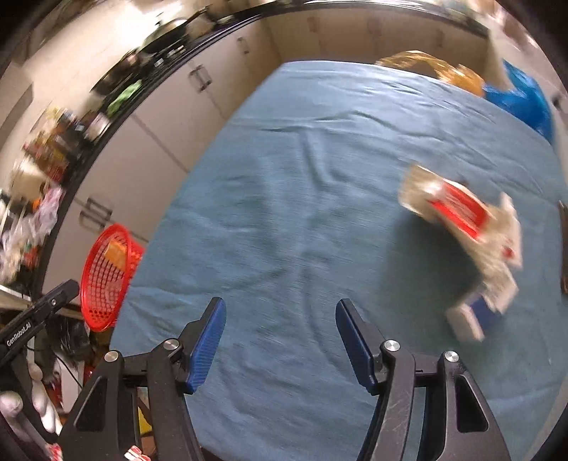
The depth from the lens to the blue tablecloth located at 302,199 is 238 mm.
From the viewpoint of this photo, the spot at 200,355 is 73 mm away.
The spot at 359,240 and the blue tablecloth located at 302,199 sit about 78 mm from each other.
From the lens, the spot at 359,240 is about 205 mm away.
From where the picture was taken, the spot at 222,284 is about 227 mm away.
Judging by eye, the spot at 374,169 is 228 mm from the camera.
